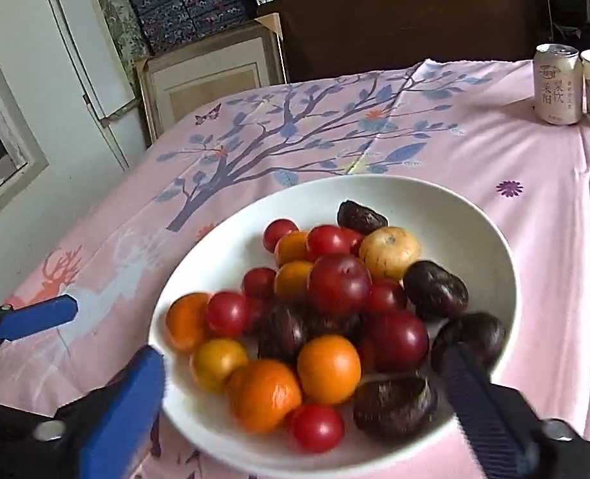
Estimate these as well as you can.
1. What's the as-the-crow-flies distance from the drink can at x=558, y=84 to the point at x=99, y=268? Answer in a sentence.
The vector from the drink can at x=558, y=84 to the point at x=99, y=268 has a length of 57.3 cm.
2. At what distance from the camera does the point at x=386, y=253 appear? Answer in a sentence.
In camera coordinates, the point at x=386, y=253 has a depth of 26.1 cm.
3. What's the distance from my viewpoint to the drink can at x=558, y=84? Answer in a sentence.
The depth at the drink can at x=558, y=84 is 35.4 cm.
4. between the point at x=6, y=17 and the point at x=99, y=268 which is further from camera
Answer in a sentence.
From the camera's viewpoint, the farther of the point at x=6, y=17 and the point at x=99, y=268 is the point at x=6, y=17.
5. The point at x=160, y=62: more than 60 cm from the lens or not? Reply YES or NO.
YES
6. Tell me if the point at x=205, y=191 is farther away than the point at x=247, y=28. Reply YES or NO.
NO
